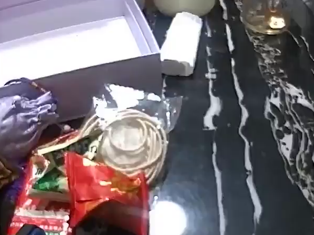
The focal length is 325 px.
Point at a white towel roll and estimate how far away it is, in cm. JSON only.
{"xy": [183, 43], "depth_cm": 38.9}
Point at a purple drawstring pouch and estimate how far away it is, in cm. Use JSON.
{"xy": [17, 117], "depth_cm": 26.0}
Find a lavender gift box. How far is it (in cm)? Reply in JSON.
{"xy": [103, 77], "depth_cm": 30.1}
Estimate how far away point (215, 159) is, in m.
0.287
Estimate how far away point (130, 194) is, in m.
0.221
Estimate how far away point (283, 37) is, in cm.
44.9
